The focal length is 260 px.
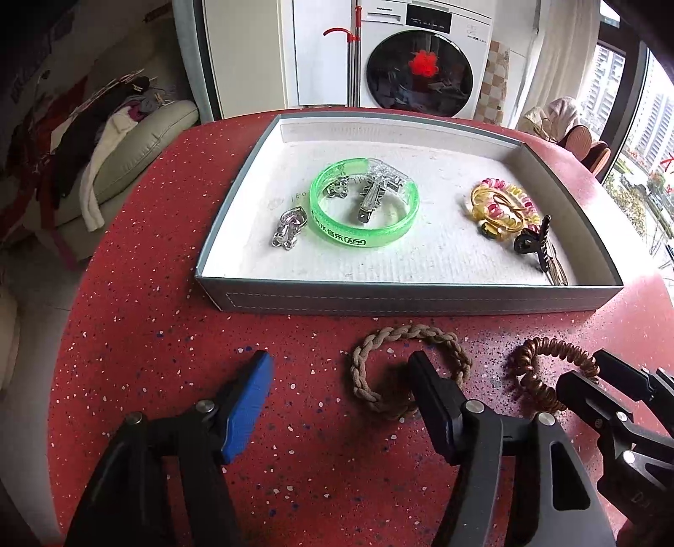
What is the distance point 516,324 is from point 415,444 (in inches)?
3.79

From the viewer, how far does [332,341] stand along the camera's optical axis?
0.433 ft

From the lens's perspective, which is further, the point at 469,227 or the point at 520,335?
the point at 469,227

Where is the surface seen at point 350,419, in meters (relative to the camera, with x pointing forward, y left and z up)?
(0.110, -0.005, -0.061)

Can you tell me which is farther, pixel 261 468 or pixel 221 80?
pixel 221 80

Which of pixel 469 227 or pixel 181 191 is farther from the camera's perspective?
pixel 181 191

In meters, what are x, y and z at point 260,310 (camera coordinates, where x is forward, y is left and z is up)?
(0.135, 0.043, -0.012)

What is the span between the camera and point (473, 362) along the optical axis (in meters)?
0.12

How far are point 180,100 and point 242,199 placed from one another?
1047 millimetres

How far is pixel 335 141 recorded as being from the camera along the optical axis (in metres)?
0.24

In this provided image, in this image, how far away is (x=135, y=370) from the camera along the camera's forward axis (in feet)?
0.39

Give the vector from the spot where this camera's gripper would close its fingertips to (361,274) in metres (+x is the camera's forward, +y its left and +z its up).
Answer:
(0.020, -0.013, 0.042)

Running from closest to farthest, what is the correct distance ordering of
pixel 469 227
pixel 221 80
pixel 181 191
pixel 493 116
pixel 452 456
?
pixel 452 456 → pixel 469 227 → pixel 181 191 → pixel 221 80 → pixel 493 116

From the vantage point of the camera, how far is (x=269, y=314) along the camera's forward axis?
13.9 centimetres

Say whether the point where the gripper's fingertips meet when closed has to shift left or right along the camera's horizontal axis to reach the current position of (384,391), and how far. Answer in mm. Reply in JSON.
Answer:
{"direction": "right", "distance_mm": 22}

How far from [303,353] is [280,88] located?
945 mm

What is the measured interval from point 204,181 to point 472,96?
4.231 ft

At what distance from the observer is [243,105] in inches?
29.13

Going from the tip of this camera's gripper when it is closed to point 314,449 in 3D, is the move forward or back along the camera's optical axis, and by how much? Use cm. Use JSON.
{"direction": "back", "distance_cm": 2.8}

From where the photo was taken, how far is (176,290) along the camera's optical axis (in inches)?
5.89

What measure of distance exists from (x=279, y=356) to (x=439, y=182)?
19.0cm

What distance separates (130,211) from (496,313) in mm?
341

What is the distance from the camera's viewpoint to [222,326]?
136 mm

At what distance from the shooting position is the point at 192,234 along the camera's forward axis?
0.18 m

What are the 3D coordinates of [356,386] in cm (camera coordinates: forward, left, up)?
(11.5, -0.8, -4.6)

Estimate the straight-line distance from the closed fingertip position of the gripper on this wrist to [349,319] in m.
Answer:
0.02

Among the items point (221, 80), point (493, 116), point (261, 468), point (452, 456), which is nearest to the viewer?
point (452, 456)
